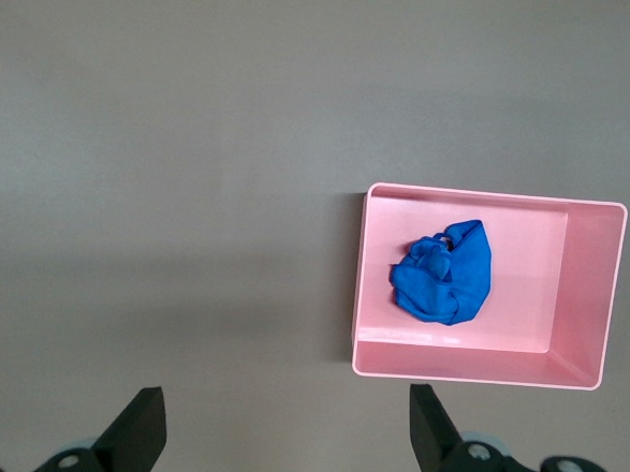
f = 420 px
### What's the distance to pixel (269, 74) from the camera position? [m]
Looks like 0.581 m.

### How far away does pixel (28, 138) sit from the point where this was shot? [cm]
58.6 cm, roughly.

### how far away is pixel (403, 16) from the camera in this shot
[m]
0.574 m.

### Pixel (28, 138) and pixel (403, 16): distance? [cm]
It's about 55.4 cm.

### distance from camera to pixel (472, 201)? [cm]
Somewhere near 59.7 cm.

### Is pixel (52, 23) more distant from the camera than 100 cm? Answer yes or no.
No

